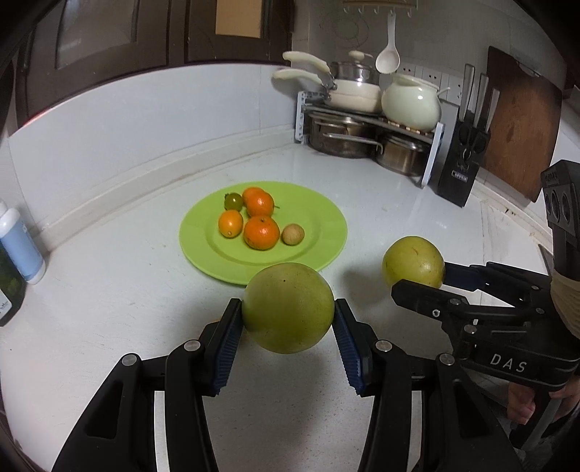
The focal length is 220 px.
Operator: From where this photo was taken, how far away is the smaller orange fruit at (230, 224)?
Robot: Estimated at 26.4 cm.
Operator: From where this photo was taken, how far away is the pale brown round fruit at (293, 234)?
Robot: Estimated at 26.3 cm.
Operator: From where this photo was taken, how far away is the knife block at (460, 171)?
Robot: Estimated at 37.9 cm.
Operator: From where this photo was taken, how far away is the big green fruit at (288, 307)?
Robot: Estimated at 9.6 cm.
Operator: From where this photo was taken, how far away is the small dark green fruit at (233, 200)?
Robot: Estimated at 31.1 cm.
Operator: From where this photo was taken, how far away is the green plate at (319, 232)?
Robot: Estimated at 28.8 cm.
